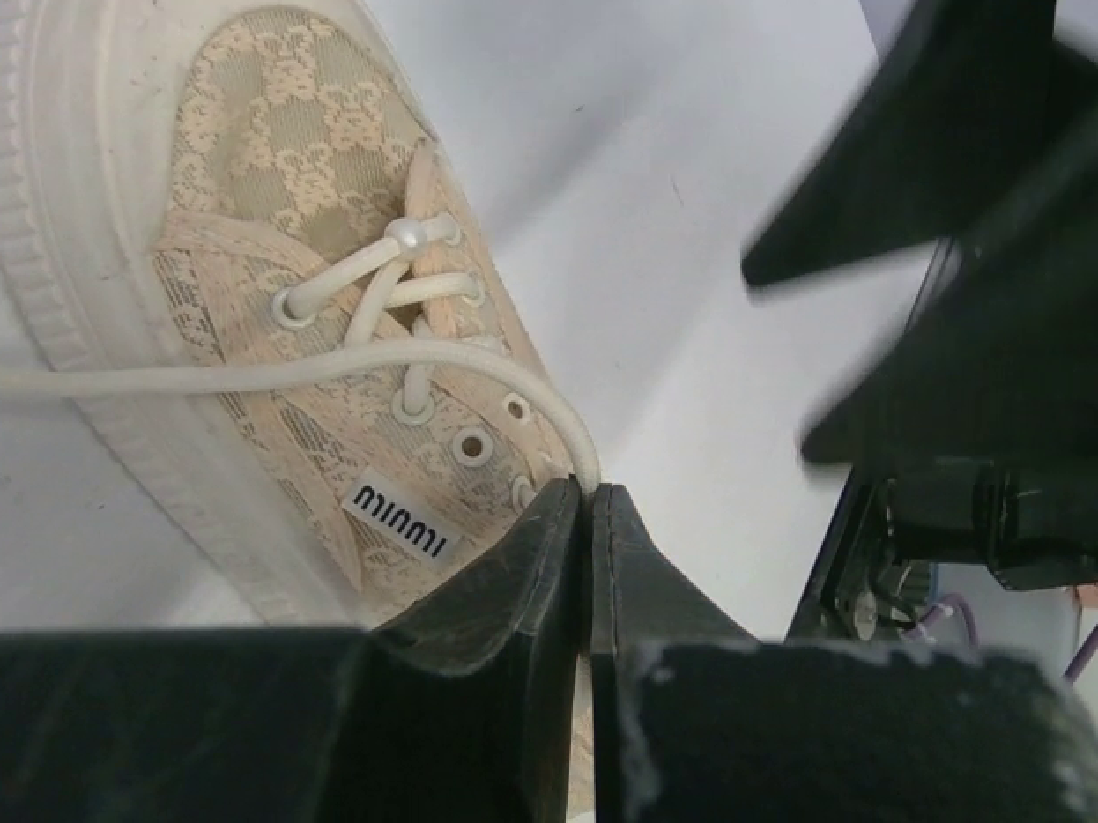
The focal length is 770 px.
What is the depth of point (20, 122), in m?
0.143
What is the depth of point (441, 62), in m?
0.253
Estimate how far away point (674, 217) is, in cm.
34.6
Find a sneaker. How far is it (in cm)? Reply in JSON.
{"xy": [242, 249], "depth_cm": 15.2}
